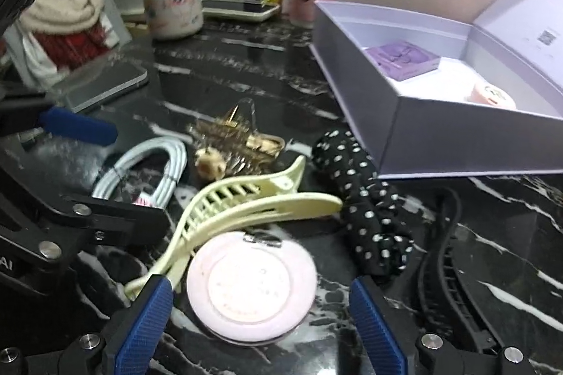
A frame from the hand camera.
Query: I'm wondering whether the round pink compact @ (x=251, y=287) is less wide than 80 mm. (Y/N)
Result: Y.
